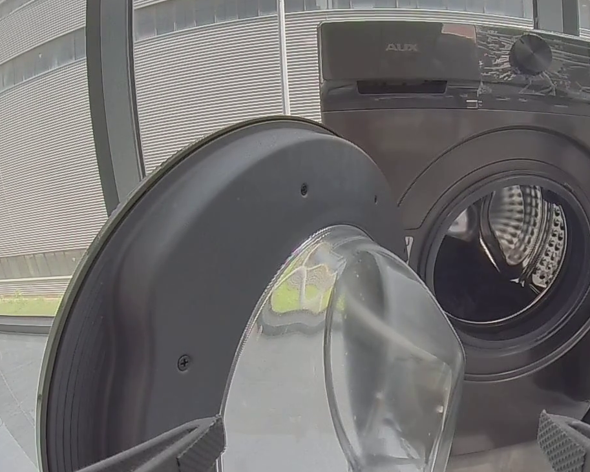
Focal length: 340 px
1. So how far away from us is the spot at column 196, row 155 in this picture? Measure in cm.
18.1
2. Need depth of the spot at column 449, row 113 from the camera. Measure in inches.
16.2
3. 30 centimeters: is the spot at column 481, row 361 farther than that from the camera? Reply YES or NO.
YES
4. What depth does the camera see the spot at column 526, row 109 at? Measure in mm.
388
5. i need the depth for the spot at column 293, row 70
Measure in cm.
104.2
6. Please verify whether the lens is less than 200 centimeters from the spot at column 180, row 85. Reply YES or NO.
YES
